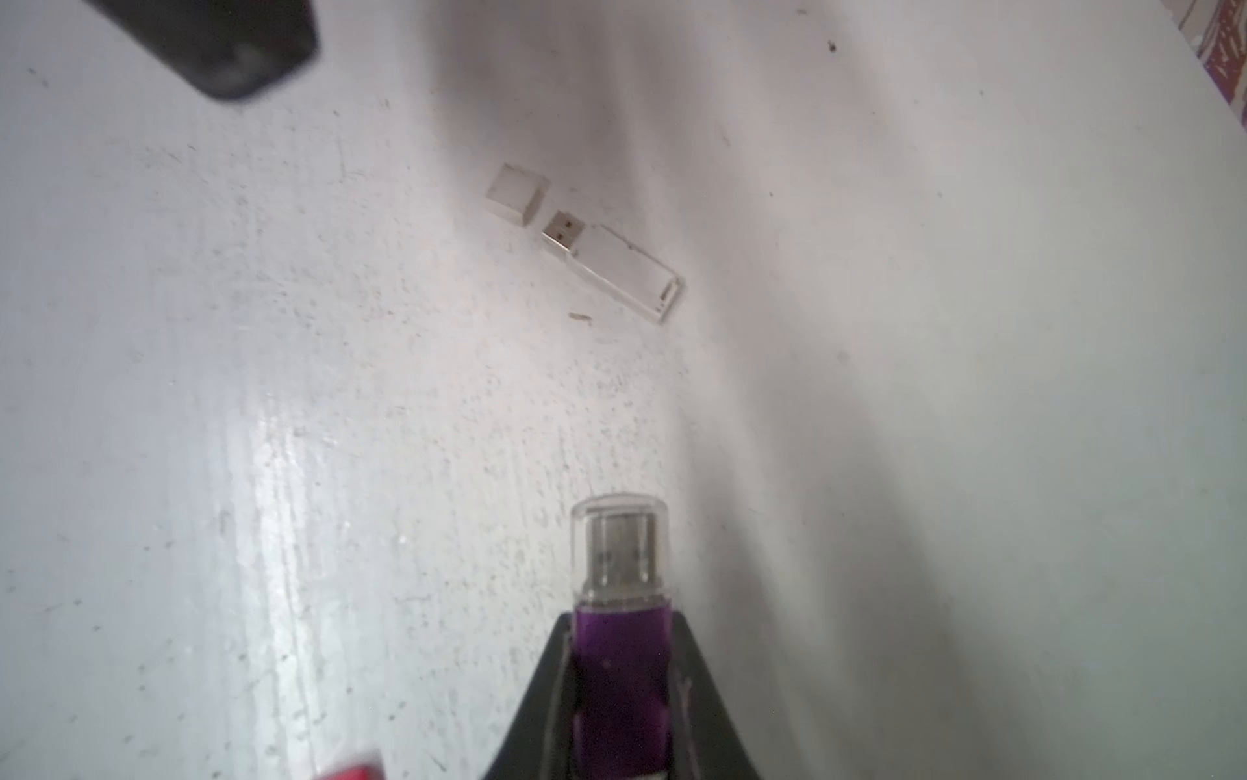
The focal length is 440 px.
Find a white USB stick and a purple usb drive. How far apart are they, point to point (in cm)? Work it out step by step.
White USB stick: pixel (591, 247), depth: about 16.3 cm
Purple usb drive: pixel (621, 629), depth: about 7.8 cm
Difference across the image: about 8.9 cm
Depth difference = 16.3 - 7.8 = 8.5 cm
Total distance = sqrt(difference across the image^2 + depth difference^2) = sqrt(8.9^2 + 8.5^2) = 12.3 cm
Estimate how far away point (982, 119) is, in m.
0.227
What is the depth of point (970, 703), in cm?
15.1
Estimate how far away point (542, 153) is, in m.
0.178
